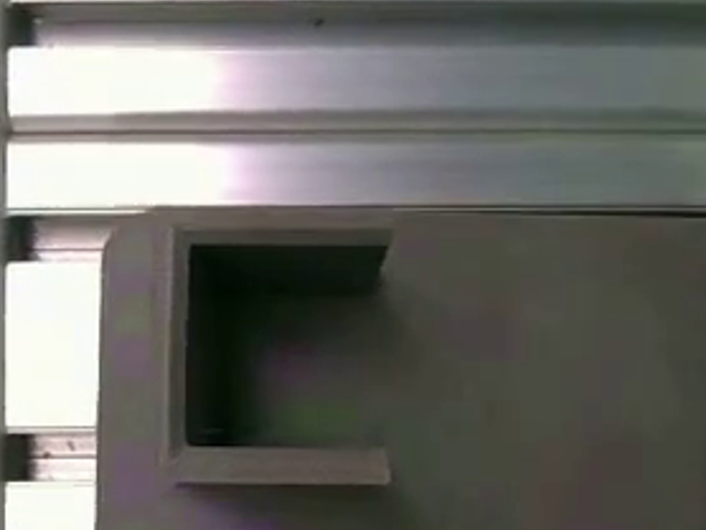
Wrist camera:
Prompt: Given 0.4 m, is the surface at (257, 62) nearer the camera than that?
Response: yes

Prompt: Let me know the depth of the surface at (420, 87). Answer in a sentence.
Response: From where the picture was taken, the surface at (420, 87) is about 0.194 m away.

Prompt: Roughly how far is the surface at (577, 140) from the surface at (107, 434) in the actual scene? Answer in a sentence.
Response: A string stretched from the surface at (577, 140) to the surface at (107, 434) would measure 0.101 m.

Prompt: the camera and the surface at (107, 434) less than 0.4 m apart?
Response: yes

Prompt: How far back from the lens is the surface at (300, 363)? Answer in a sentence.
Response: Along the camera's viewing axis, the surface at (300, 363) is 0.177 m out.

